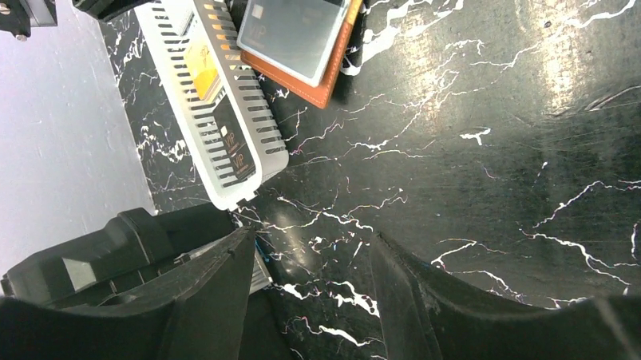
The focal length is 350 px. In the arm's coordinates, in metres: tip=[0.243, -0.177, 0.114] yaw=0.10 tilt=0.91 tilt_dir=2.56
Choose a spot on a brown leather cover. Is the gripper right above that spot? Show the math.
Brown leather cover: at (315, 95)
Spot straight below the gripper: (425, 183)
Error right in the image ≈ -0.081 m
Error up in the image ≈ 0.049 m
Image right, in the arm's axes = (cos(yaw), sin(yaw)) = (cos(0.10), sin(0.10)) = (0.995, 0.100)
Image up, in the arm's axes = (-sin(yaw), cos(yaw)) = (-0.100, 0.995)
Move = error right × image right + error up × image up = -0.081 × (0.995, 0.100) + 0.049 × (-0.100, 0.995) = (-0.085, 0.041) m
Target = tip + move = (0.243, -0.177) + (-0.085, 0.041) = (0.158, -0.136) m
Distance to move = √((-0.085)² + 0.041²) = 0.094 m
Lined up (within 0.02 m)? 0.094 ≥ 0.02, so no
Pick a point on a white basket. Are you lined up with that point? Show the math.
White basket: at (216, 175)
Spot straight below the gripper: (425, 183)
Error right in the image ≈ -0.210 m
Error up in the image ≈ -0.034 m, ignoring height (the point only appears above the landing spot because of the viewpoint)
Image right, in the arm's axes = (cos(yaw), sin(yaw)) = (cos(0.10), sin(0.10)) = (0.995, 0.100)
Image up, in the arm's axes = (-sin(yaw), cos(yaw)) = (-0.100, 0.995)
Move = error right × image right + error up × image up = -0.210 × (0.995, 0.100) + (-0.034) × (-0.100, 0.995) = (-0.206, -0.055) m
Target = tip + move = (0.243, -0.177) + (-0.206, -0.055) = (0.037, -0.232) m
Distance to move = √((-0.206)² + (-0.055)²) = 0.213 m
Lined up (within 0.02 m)? 0.213 ≥ 0.02, so no
